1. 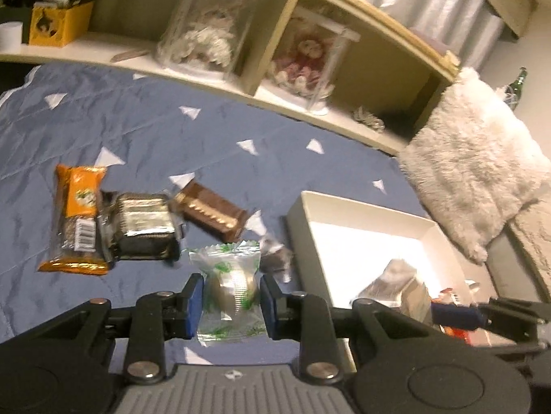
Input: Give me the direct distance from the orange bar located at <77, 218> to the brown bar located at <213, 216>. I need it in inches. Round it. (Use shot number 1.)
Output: 6
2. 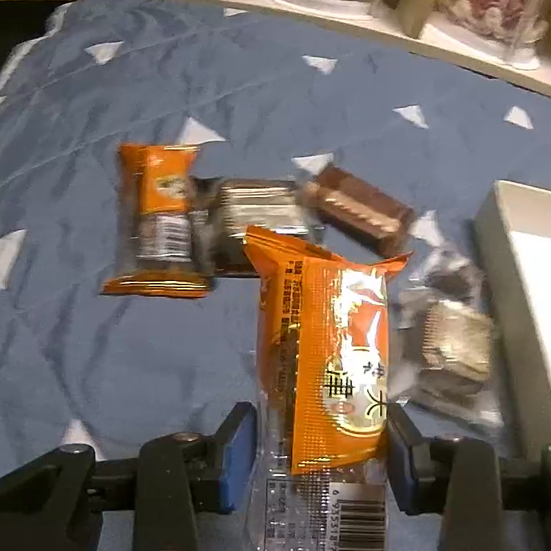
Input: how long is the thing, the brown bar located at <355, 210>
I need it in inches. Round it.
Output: 4
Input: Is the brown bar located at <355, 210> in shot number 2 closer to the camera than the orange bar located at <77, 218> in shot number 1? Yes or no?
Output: no
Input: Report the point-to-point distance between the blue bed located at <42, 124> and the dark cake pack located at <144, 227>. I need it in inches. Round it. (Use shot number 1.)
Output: 9
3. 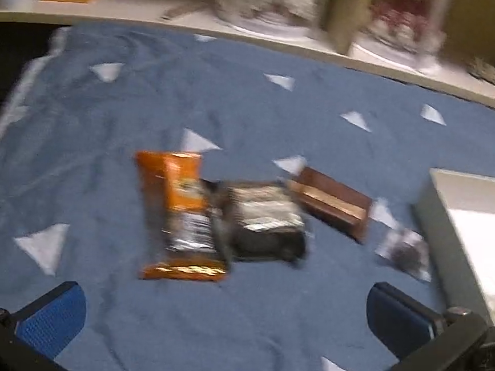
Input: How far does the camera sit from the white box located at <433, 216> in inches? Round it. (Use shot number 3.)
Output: 16
